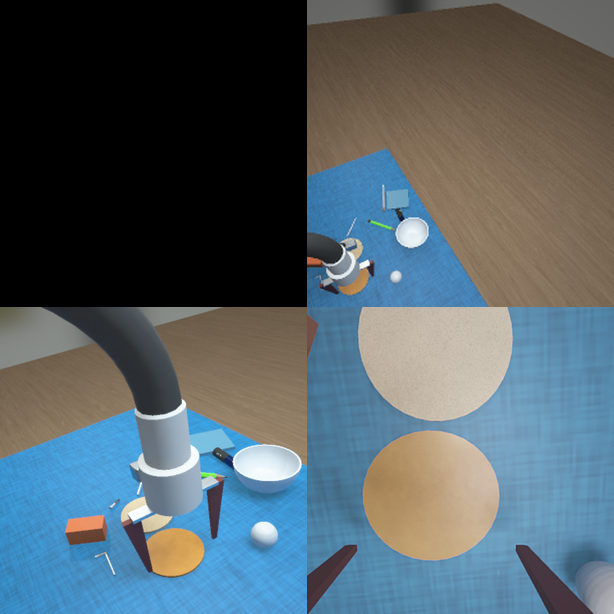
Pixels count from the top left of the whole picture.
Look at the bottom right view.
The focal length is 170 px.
Estimate the true distance between the coaster located at x=430, y=495 and the ball located at x=611, y=590. [cm] 13.2 centimeters
the depth at the coaster located at x=430, y=495? [cm] 12.3 centimeters
What depth does the camera see the ball located at x=611, y=590 at? [cm] 11.5 centimeters
What is the distance between the camera and the spot at pixel x=510, y=555? [cm] 14.0 centimeters
depth of the spot at pixel x=559, y=478
[cm] 13.2 centimeters
Under 5.1 centimeters from the camera, the spot at pixel x=468, y=427? No
